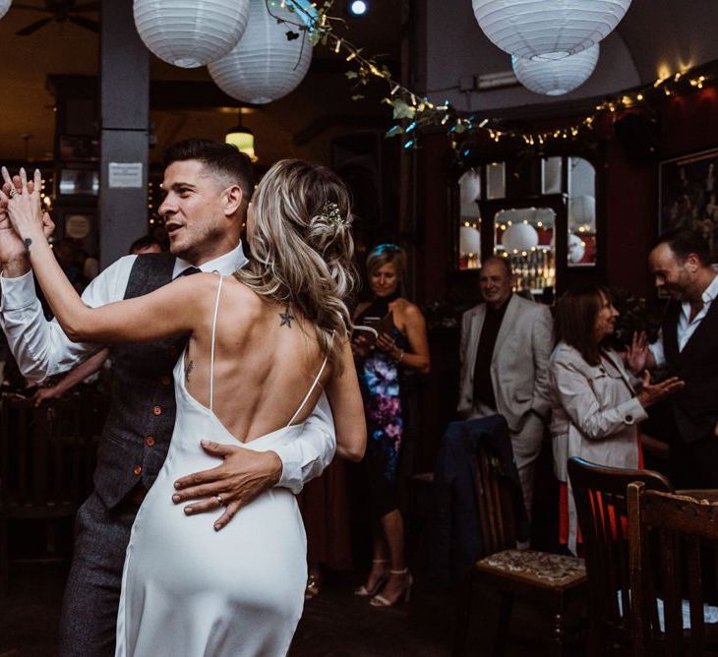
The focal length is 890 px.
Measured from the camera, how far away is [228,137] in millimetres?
10484

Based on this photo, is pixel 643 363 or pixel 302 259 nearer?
pixel 302 259

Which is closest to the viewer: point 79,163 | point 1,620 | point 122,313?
point 122,313

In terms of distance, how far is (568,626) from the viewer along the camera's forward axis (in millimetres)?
2869

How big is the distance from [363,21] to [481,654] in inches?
259

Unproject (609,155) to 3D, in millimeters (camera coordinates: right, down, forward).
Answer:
(2119, -1461, 7496)

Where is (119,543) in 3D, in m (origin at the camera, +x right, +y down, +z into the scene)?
(-0.49, 0.44, 1.80)

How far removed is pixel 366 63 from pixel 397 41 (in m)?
6.04

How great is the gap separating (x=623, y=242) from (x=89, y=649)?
647 centimetres

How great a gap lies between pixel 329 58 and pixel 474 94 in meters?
2.01

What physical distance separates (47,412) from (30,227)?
254 centimetres

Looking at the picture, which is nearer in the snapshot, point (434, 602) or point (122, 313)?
point (122, 313)

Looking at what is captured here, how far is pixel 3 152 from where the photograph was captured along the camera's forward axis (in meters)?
16.0

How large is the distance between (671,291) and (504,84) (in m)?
4.69

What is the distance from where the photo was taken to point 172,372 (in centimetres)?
181

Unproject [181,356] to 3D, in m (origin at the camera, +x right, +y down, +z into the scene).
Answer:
(-0.34, 0.05, 1.68)

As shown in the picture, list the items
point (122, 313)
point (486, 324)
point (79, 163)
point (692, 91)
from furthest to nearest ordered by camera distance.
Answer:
1. point (79, 163)
2. point (692, 91)
3. point (486, 324)
4. point (122, 313)

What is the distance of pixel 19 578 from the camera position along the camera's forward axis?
435 centimetres

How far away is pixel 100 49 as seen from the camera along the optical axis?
5.28 meters

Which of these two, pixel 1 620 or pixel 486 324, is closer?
pixel 1 620

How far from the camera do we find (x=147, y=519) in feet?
5.22

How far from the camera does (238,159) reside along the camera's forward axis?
1.91 metres

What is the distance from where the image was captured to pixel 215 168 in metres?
1.85
